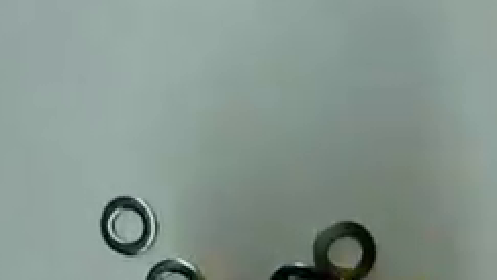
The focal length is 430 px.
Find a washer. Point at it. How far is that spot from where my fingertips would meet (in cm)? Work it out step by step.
Where the fingertips would meet: at (268, 262), depth ≈ 12.4 cm
Washer: at (346, 229), depth ≈ 12.9 cm
Ahead = object depth - fingertip depth = 12.9 - 12.4 = 0.5 cm
Right of the fingertips ≈ 2.4 cm
Down from the fingertips ≈ -0.9 cm
Distance = sqrt(ahead^2 + right^2 + down^2) = sqrt(0.5^2 + 2.4^2 + (-0.9)^2) = 2.6 cm
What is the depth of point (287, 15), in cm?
15.0
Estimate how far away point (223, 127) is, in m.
0.139
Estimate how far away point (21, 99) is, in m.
0.143
